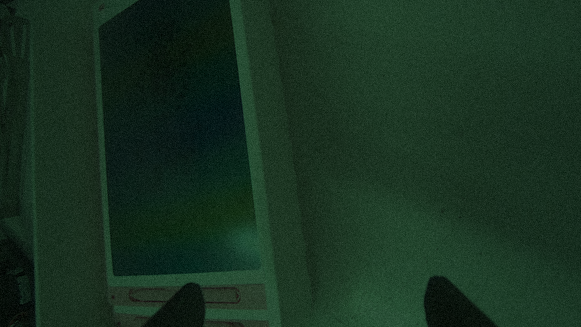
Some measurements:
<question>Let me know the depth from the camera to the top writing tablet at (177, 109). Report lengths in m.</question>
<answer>0.203</answer>
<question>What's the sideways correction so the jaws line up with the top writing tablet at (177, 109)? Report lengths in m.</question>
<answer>left: 0.084</answer>
